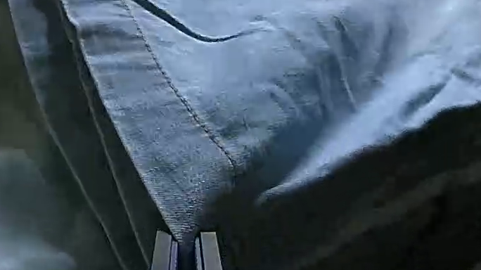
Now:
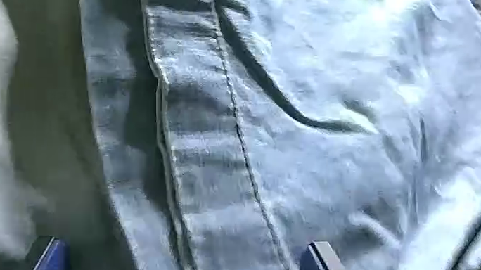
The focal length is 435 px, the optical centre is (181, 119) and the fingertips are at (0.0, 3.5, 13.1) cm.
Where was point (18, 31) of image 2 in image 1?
out of view
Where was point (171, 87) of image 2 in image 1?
[85, 29]
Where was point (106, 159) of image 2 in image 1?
[44, 110]
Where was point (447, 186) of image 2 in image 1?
[397, 76]
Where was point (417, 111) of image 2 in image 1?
[329, 15]
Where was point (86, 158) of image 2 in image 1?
[33, 115]
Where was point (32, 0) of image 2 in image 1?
out of view
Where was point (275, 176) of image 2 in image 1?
[187, 74]
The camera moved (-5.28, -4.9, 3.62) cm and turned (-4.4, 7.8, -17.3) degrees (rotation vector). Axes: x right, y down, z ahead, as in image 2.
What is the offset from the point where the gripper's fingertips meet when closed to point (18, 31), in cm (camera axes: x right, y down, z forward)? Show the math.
Match in image 1: out of view, so can't triangulate
Depth by eye: about 13.5 cm
Right of the camera: about -5.4 cm
Down from the camera: about -2.9 cm
From the fingertips = (right, down, depth) - fingertips = (-5.4, -2.9, 13.5) - (0.0, 3.5, 13.1) = (-5.4, -6.4, 0.4) cm
If I closed now, would that point be between the fingertips? no
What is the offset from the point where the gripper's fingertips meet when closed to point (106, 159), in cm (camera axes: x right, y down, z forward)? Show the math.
Match in image 1: (44, 110)
Lens distortion: small
Corrected for the turn = (44, 110) rotated by (4.4, -7.8, 17.3) degrees = (-10, 23)
Parallax in y = 23 - 159 = -136 px
Pixels from centre = 23 - 119 = -96 px
Depth = (focal length * move down - pixels from centre * move ahead) / parallax = (435 * (-4.9) - (-96) * 3.62) / (-136) = (-2131.5 - (-347.52)) / (-136) = -1783.98 / (-136) = 13.1 cm
Right of the camera = (x - centre x) * depth / focal length = (106 - 181) * 13.1 / 435 = -2.3 cm
Down from the camera = (y - centre y) * depth / focal length = (159 - 119) * 13.1 / 435 = 1.2 cm
From the fingertips = (right, down, depth) - fingertips = (-2.3, 1.2, 13.1) - (0.0, 3.5, 13.1) = (-2.3, -2.3, 0.0) cm
If I closed now, would that point be between the fingertips? no
